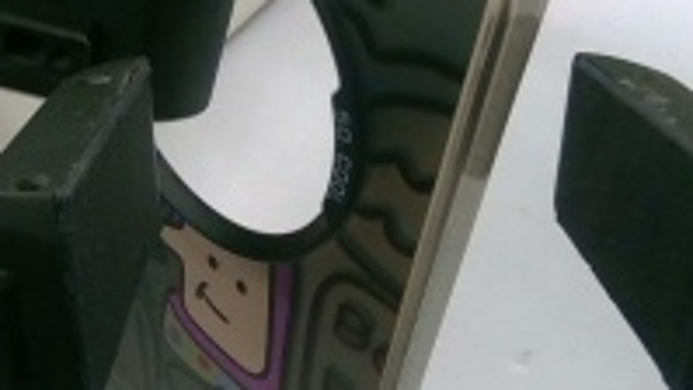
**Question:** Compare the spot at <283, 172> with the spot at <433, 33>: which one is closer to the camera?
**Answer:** The spot at <433, 33> sits closer.

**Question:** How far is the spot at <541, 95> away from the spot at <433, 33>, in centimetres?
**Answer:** Roughly 19.9 centimetres in a straight line.

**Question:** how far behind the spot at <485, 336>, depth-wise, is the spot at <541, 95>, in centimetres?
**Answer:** Depth difference is 4.2 centimetres.

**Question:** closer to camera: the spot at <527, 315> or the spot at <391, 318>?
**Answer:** Closer: the spot at <391, 318>

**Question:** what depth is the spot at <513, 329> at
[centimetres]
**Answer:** It's about 23.0 centimetres away.

